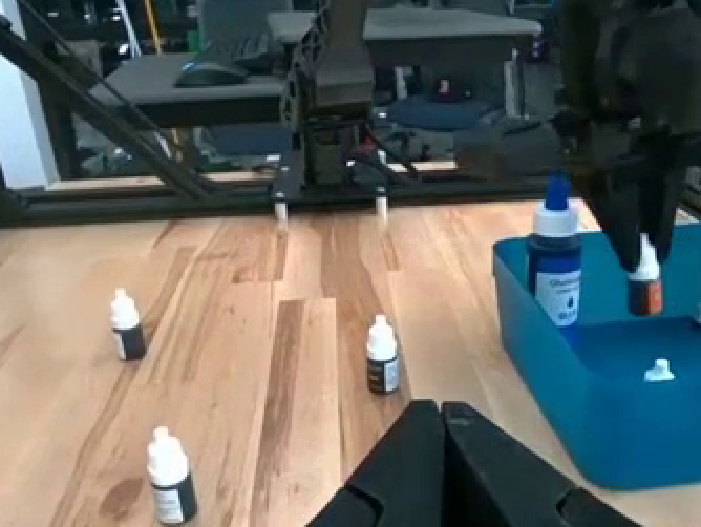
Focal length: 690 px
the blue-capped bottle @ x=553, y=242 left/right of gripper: right
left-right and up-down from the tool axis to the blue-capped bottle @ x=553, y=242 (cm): right 10.0, down 5.1
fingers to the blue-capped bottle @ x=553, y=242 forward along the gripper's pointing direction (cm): 31.0
